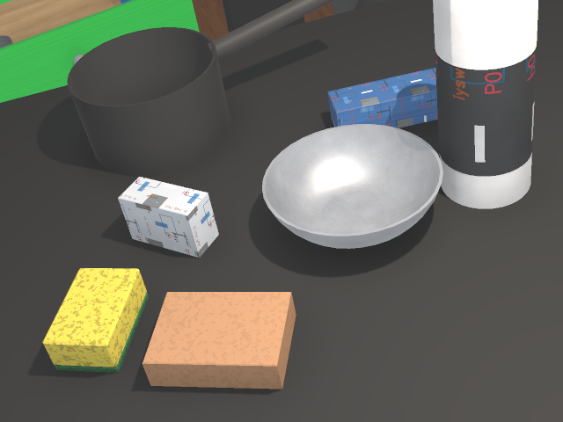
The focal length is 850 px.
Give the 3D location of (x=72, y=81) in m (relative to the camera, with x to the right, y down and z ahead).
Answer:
(-0.236, -0.146, 0.957)

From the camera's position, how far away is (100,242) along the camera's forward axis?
86.9cm

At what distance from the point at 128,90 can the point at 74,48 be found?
2.298ft

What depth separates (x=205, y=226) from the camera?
0.82 metres

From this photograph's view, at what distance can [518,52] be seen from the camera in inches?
28.15

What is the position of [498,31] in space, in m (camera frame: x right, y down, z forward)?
(0.178, -0.148, 0.697)

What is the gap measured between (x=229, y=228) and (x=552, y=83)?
410 mm

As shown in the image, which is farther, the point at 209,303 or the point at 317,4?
the point at 317,4

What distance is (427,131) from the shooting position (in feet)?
3.05

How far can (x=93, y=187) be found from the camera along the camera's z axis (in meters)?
0.94

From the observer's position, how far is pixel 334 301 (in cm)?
75.4

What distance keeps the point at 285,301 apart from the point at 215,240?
0.488 feet

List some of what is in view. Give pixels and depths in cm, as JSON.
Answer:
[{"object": "bowl", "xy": [353, 185], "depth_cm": 87.0}]

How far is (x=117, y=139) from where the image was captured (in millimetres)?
918

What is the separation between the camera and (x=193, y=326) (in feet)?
2.35

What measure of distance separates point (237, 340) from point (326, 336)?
0.08 meters

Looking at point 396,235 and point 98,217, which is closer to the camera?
point 396,235
